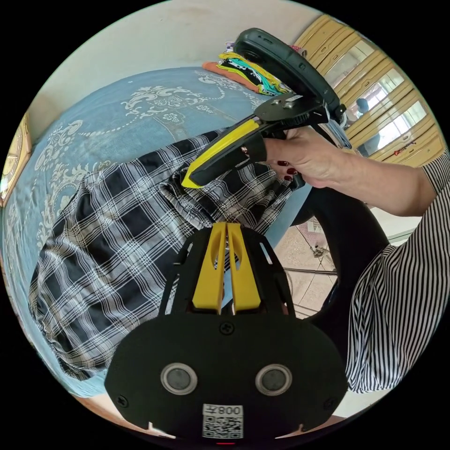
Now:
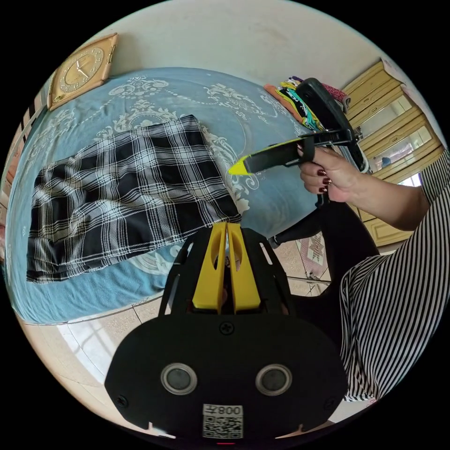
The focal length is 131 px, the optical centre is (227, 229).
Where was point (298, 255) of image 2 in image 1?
[299, 233]
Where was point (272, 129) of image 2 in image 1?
[219, 116]
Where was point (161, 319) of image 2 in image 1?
on the gripper
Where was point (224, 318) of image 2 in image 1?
on the gripper
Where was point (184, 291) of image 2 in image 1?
on the gripper
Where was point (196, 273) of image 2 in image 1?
on the gripper
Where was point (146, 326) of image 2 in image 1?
on the gripper
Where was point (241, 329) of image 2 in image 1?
on the gripper
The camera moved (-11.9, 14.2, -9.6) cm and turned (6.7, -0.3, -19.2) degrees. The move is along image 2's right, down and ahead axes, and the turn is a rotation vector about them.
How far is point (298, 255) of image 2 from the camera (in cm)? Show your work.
Same point in image 1: (299, 233)
Lens distortion: too large to triangulate
Depth ≈ 129.1 cm
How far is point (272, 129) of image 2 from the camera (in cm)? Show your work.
Same point in image 1: (219, 116)
Lens distortion: too large to triangulate
Depth ≈ 51.0 cm
